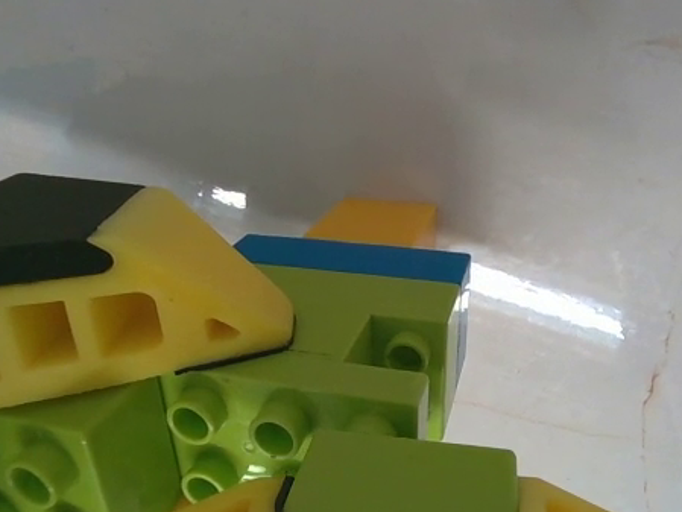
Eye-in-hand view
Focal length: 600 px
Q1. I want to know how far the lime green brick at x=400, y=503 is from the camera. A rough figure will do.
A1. 3 in

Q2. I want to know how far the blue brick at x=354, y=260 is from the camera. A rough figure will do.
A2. 6 in

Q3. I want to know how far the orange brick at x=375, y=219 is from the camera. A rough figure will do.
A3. 7 in

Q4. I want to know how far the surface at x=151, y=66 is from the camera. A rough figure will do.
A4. 8 in

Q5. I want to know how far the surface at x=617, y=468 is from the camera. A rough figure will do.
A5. 8 in

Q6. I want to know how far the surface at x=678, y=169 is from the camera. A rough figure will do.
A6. 7 in

